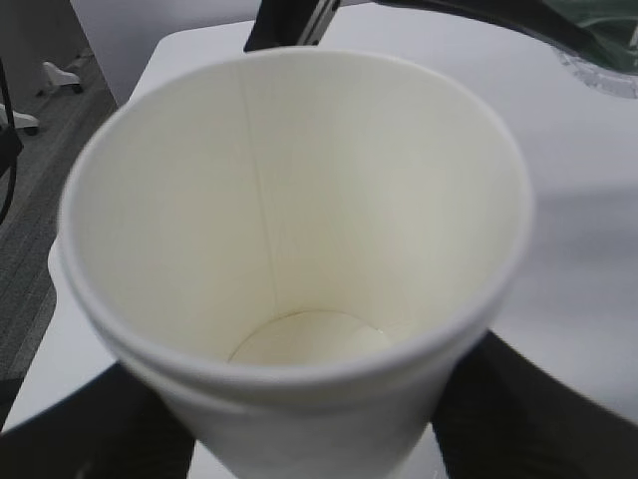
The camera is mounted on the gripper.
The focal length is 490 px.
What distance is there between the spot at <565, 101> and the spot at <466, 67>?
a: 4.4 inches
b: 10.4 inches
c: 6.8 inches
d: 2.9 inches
a: 4.4 inches
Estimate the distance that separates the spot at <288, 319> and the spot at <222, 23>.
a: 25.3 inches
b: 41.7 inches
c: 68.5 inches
a: 25.3 inches
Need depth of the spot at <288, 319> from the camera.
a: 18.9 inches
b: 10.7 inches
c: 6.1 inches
c: 6.1 inches
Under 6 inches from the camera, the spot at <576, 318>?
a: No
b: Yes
a: No
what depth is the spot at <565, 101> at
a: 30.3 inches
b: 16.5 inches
b: 16.5 inches
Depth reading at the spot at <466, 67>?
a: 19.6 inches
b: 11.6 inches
a: 19.6 inches
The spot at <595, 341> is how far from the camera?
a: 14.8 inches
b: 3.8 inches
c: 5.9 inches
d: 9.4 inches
d: 9.4 inches
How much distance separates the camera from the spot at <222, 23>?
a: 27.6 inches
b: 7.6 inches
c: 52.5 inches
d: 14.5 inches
a: 27.6 inches
